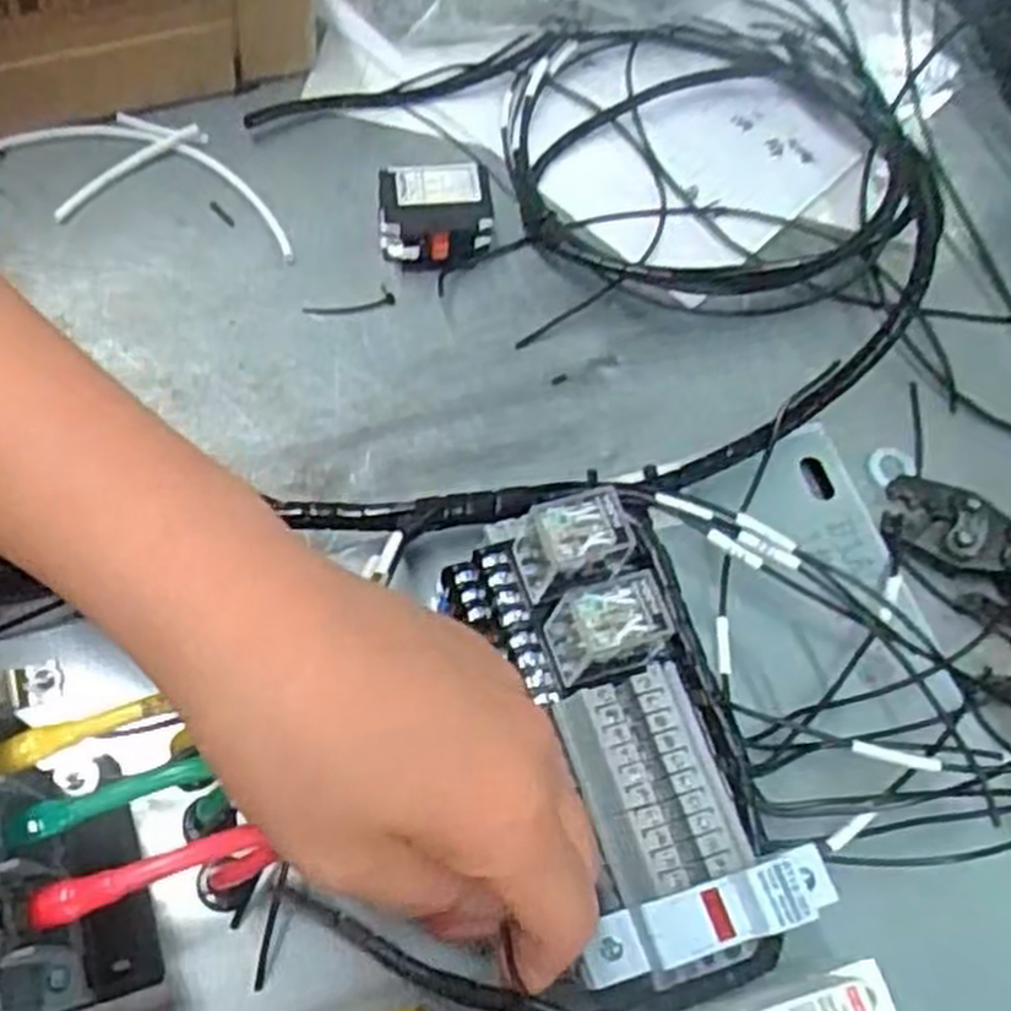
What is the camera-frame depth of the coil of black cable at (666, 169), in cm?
44.1
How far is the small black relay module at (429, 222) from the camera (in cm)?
42.6
